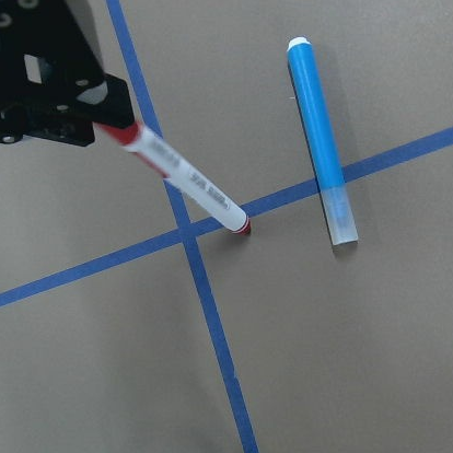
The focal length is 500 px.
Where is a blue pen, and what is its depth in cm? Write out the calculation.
Location: (300, 54)
Opposite edges: (296, 38), (345, 242)
Apparent size = √((345 − 296)² + (242 − 38)²) = 210 px
True size ≈ 13.1 cm
Distance = focal length × true size / apparent size = 500 × 13.1 / 210 = 31.2 cm
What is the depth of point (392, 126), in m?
0.309
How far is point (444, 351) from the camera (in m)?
0.298
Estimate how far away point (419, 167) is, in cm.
30.4
